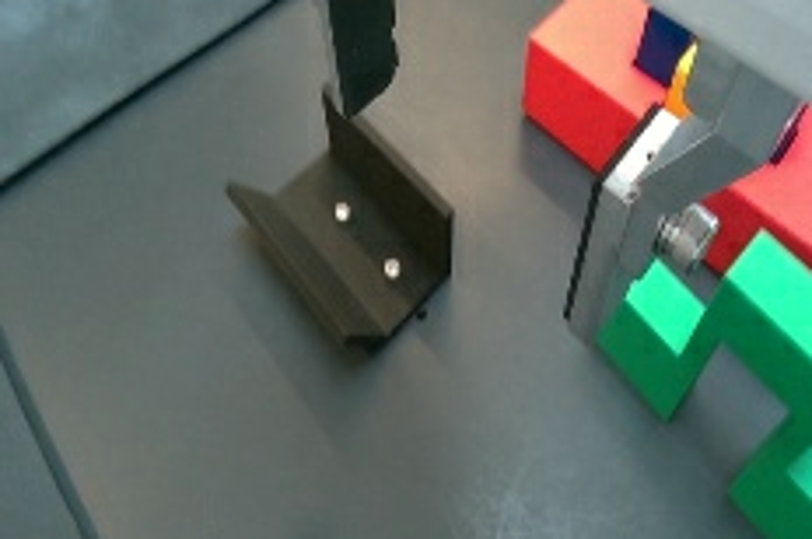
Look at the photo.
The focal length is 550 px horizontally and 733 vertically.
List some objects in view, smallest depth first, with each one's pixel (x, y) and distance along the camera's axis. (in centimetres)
yellow block: [677, 99], 33.5 cm
blue block: [663, 43], 34.4 cm
black metal bracket: [362, 239], 36.7 cm

